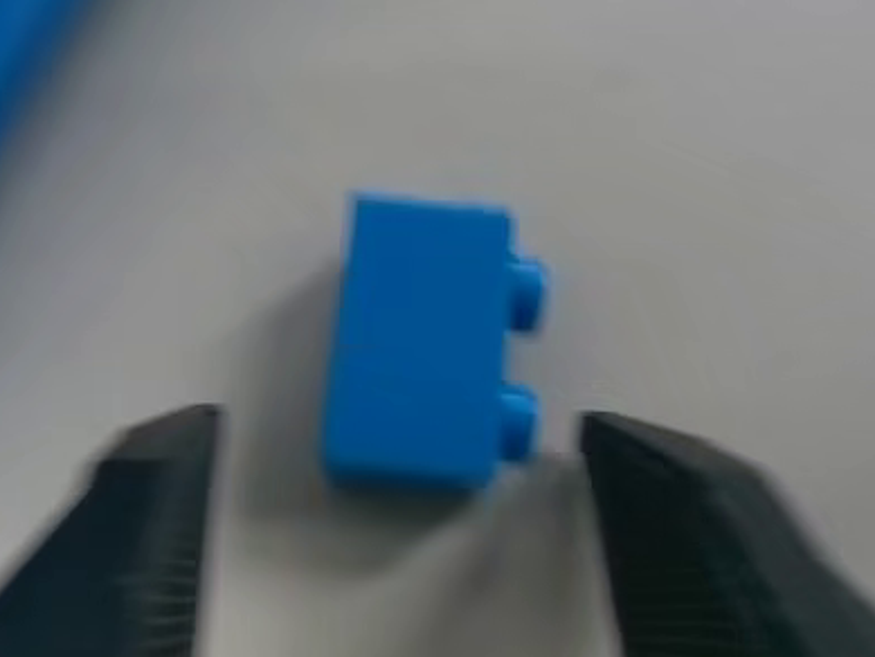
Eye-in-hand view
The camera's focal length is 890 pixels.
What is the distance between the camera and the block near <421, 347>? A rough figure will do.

10 cm

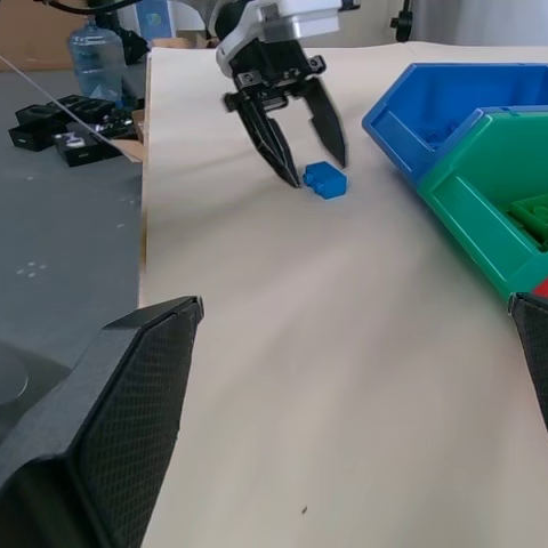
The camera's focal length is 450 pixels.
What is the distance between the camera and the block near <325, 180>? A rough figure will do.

34 cm

